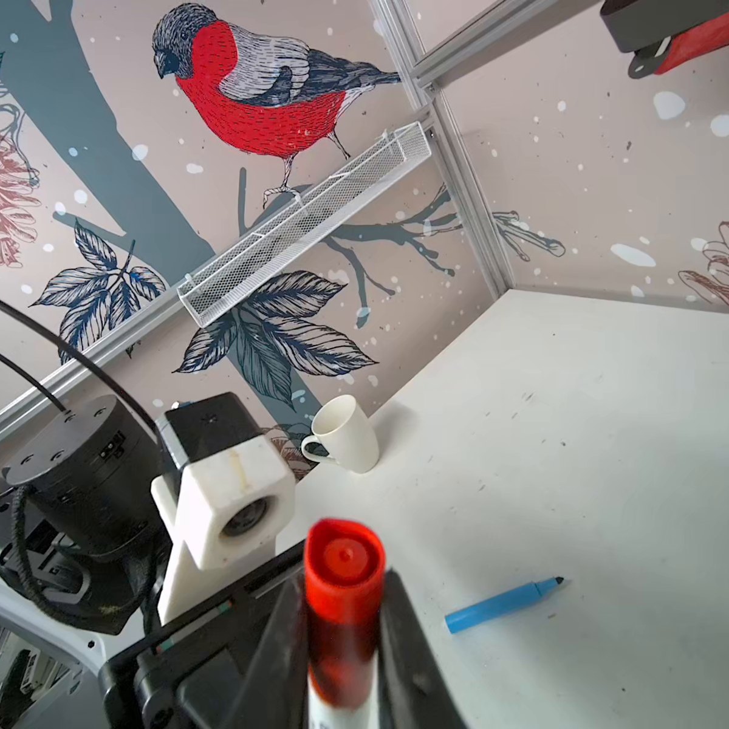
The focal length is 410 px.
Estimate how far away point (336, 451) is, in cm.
63.2
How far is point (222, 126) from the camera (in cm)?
63.6
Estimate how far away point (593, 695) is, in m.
0.322
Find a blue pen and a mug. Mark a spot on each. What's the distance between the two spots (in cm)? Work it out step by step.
Blue pen: at (529, 593), depth: about 39.0 cm
Mug: at (342, 431), depth: about 61.1 cm
Difference across the image: about 20.8 cm
Depth difference = 61.1 - 39.0 = 22.1 cm
Straight-line distance = sqrt(difference across the image^2 + depth difference^2) = sqrt(20.8^2 + 22.1^2) = 30.3 cm
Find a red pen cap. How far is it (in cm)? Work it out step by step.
Location: (342, 548)
Edge pixels: (310, 613), (378, 613)
Size in pixels = 378 - 310 = 68 px
Physical size: about 1.2 cm
Depth = focal length * physical size / size in pixels = 410 * 1.2 / 68 = 7.2 cm
